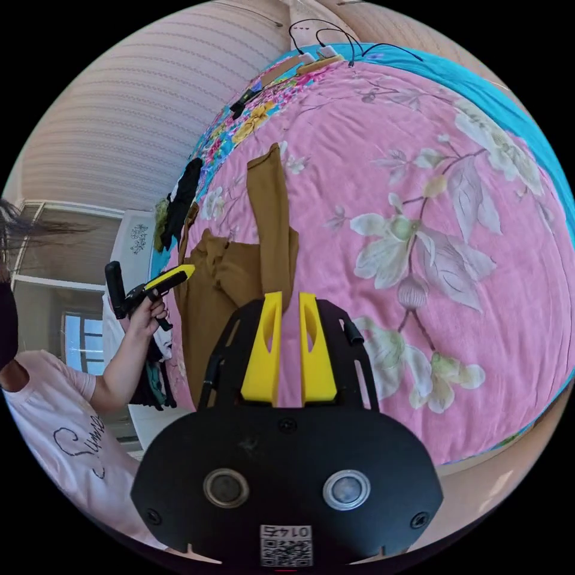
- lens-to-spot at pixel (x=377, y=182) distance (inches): 6.2
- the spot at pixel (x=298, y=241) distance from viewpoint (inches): 8.8
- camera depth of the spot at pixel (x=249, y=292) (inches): 10.9
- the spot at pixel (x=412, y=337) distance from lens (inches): 5.0
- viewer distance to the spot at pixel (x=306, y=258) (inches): 8.4
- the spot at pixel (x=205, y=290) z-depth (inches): 15.8
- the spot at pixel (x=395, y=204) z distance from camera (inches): 5.7
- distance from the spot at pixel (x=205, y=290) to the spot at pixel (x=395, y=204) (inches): 16.5
